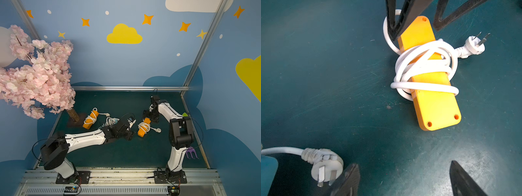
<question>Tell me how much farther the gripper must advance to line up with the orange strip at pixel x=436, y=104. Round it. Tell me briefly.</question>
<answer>Around 3 inches forward.</answer>
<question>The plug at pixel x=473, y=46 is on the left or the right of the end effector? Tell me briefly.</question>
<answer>right</answer>
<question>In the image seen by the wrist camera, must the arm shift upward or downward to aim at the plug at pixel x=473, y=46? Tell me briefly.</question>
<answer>Go up to aim at the plug at pixel x=473, y=46.</answer>
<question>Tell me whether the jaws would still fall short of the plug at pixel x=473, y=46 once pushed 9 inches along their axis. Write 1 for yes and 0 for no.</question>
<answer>0</answer>
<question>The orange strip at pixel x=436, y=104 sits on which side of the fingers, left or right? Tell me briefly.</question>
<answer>Right, that's it.</answer>
